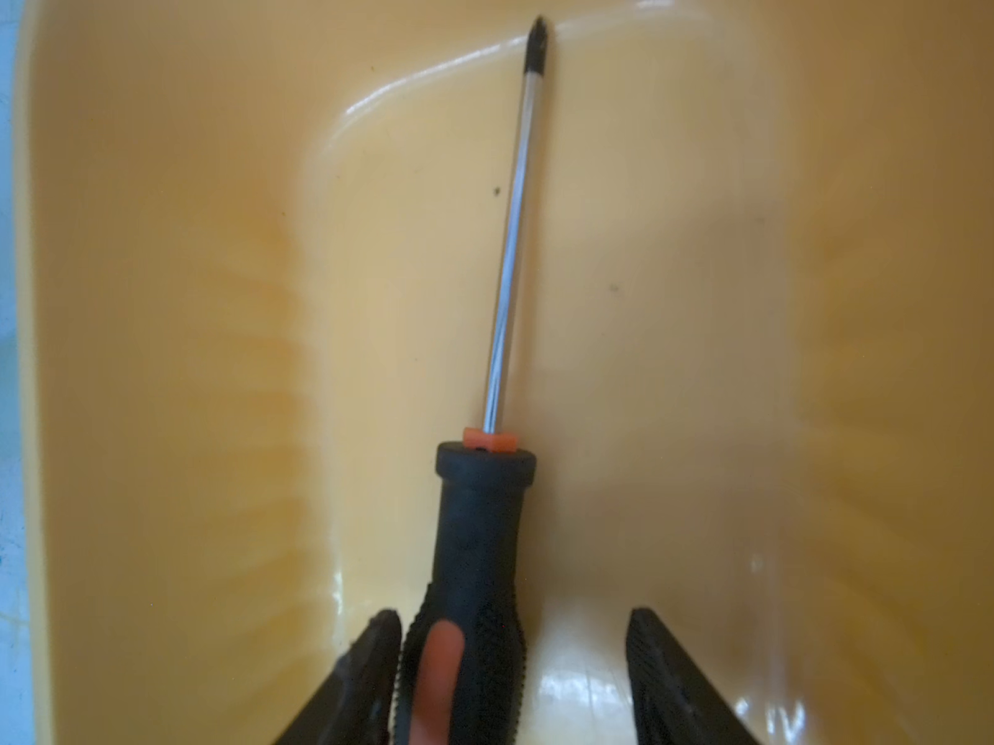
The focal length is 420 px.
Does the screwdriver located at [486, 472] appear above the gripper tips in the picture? Yes.
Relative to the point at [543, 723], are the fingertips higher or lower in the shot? The fingertips are higher in the shot.
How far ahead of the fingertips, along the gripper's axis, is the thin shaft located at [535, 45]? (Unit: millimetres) About 71 millimetres along the axis.
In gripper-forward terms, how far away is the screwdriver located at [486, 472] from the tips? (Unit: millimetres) The screwdriver located at [486, 472] is 18 millimetres ahead.
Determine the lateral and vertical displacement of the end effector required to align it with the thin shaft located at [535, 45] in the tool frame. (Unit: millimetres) In the gripper's frame, pointing the fingers straight at the thin shaft located at [535, 45] calls for a shift of 7 millimetres to the right and 113 millimetres up.
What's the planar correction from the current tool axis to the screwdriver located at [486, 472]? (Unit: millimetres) Go 6 millimetres to the left and 27 millimetres up.
